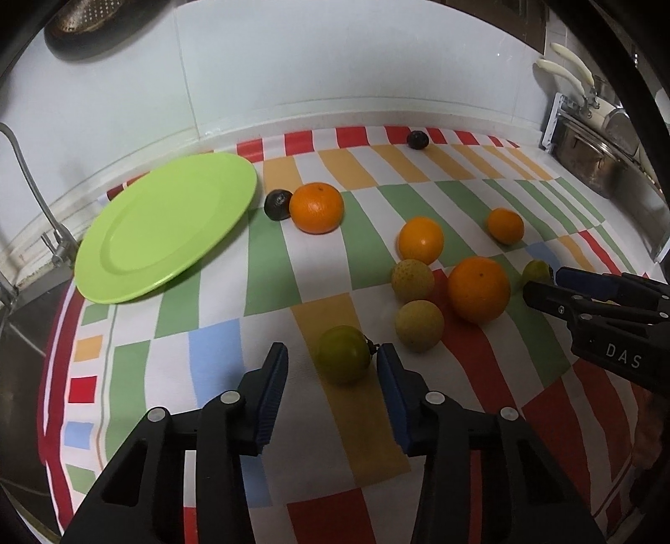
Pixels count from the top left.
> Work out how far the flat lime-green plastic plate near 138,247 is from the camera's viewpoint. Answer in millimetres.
192 mm
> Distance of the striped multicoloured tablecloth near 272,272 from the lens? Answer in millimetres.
173 mm
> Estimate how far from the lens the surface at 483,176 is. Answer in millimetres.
267 mm
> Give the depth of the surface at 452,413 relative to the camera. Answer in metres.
0.066 m
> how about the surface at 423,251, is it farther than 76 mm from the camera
Yes
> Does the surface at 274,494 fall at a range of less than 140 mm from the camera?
Yes
